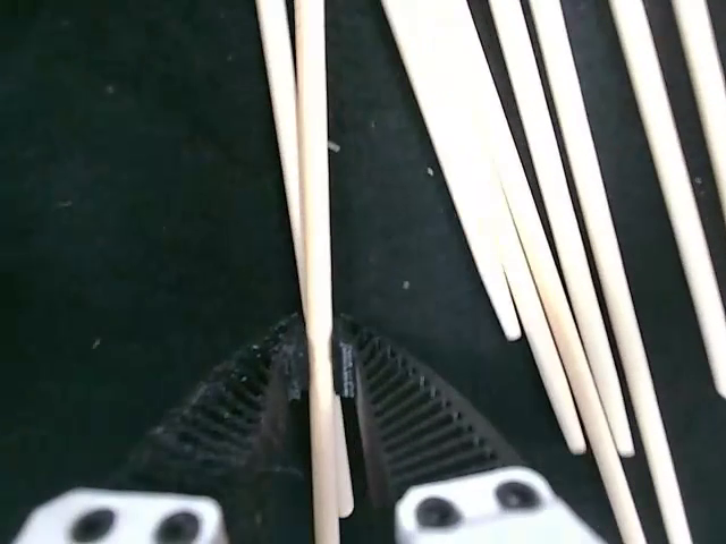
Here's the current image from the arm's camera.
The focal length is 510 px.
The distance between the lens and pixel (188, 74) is 11.5 cm.
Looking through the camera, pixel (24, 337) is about 12.3 cm away.
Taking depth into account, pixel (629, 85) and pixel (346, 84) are 6.7 cm apart.
